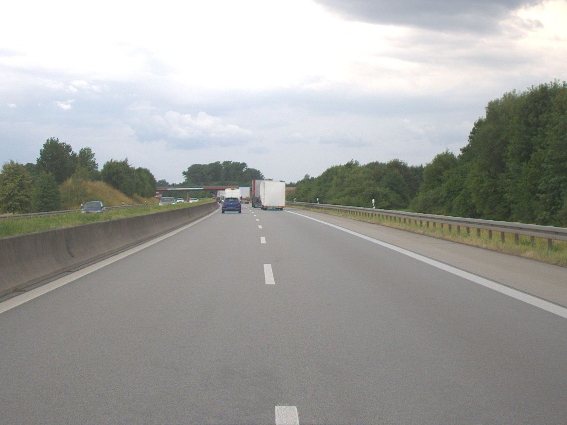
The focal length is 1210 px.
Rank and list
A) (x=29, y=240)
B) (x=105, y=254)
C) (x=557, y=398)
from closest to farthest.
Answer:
(x=557, y=398) → (x=29, y=240) → (x=105, y=254)

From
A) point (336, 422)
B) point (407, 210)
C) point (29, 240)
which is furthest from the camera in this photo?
point (407, 210)

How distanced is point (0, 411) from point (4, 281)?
947cm

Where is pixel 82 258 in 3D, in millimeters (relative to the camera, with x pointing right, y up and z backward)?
(-4144, -940, -25006)

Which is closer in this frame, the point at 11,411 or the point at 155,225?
the point at 11,411

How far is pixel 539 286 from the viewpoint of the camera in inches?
786

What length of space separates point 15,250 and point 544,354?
9.90 m

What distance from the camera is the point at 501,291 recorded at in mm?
18940

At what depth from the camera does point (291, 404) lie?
29.1 feet

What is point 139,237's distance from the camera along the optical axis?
118ft

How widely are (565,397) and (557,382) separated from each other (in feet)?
2.21

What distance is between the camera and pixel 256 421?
8128 millimetres

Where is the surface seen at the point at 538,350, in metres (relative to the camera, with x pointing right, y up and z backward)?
(2.50, -1.34, -11.99)

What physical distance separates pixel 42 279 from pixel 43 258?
3.87 feet

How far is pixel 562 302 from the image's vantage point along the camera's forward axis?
17.4 metres

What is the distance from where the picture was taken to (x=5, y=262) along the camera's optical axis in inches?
716

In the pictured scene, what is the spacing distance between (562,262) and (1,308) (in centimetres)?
1476

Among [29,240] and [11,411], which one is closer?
[11,411]

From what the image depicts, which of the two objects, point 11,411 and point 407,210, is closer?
point 11,411

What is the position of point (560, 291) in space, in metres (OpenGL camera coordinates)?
(4.32, -1.23, -19.02)

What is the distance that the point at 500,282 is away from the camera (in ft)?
68.8

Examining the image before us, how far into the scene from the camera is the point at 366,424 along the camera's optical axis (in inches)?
319

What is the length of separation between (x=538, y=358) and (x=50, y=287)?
9.98m
